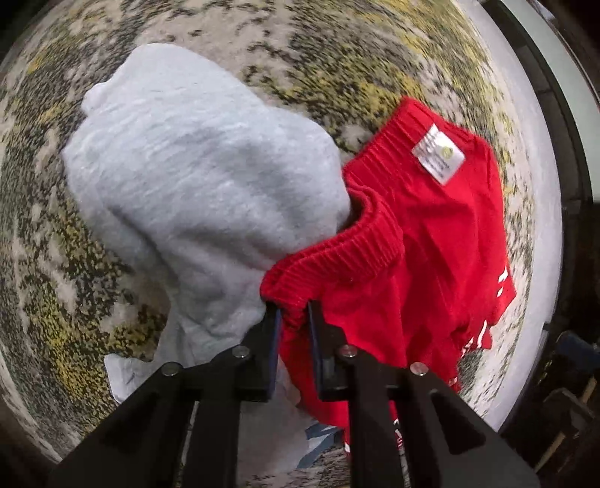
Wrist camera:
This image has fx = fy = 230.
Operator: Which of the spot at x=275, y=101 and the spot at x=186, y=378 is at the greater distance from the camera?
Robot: the spot at x=275, y=101
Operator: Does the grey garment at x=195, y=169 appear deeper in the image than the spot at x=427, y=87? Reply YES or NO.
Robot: NO
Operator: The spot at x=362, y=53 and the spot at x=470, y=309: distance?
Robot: 21.6 cm
